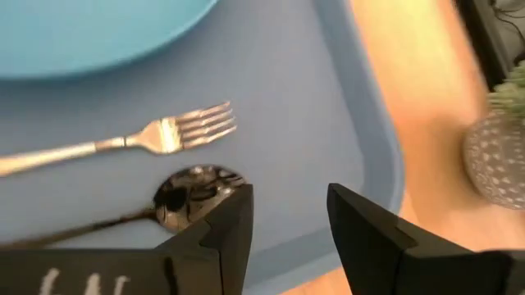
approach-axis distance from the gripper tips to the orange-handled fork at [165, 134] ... 2 inches
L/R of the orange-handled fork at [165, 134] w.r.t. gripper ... left
